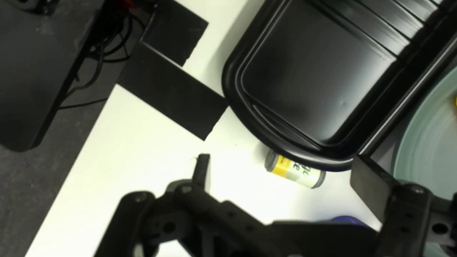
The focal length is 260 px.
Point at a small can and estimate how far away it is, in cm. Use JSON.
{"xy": [287, 169], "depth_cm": 24.6}
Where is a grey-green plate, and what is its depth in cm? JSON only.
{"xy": [426, 159], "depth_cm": 25.5}
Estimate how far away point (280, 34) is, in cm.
24.2
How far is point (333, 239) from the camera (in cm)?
8.9
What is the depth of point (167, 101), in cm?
26.6
